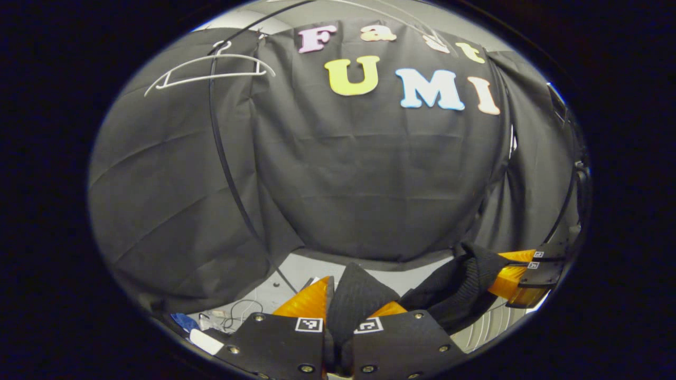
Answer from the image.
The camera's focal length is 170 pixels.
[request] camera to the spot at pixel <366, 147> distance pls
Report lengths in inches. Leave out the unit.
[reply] 30.2
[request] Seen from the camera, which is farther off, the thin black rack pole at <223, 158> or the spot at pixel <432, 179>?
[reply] spot at pixel <432, 179>
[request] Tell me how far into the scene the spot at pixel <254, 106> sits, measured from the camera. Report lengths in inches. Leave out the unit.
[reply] 33.8
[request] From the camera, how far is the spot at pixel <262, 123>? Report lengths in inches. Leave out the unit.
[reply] 34.8
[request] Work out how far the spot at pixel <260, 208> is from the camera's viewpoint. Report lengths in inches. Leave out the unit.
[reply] 42.6
